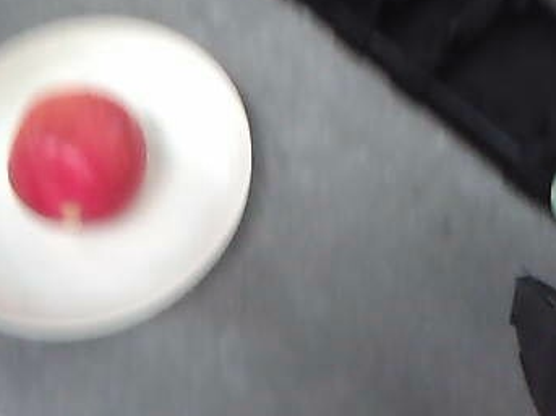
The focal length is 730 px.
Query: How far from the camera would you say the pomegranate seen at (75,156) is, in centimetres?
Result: 38.6 centimetres.
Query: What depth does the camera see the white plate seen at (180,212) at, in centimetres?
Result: 44.4 centimetres.
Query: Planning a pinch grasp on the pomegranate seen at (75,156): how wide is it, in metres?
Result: 0.073 metres.
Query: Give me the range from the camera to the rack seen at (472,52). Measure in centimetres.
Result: 48.3 centimetres.
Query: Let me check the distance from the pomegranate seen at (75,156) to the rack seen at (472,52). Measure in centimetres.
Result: 26.7 centimetres.
